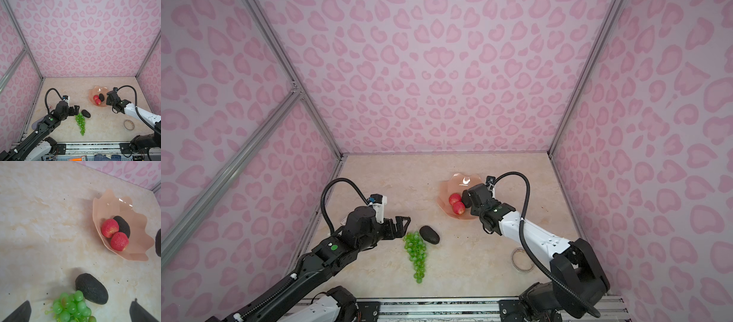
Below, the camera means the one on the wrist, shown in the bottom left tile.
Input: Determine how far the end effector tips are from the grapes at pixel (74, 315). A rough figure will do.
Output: 12 centimetres
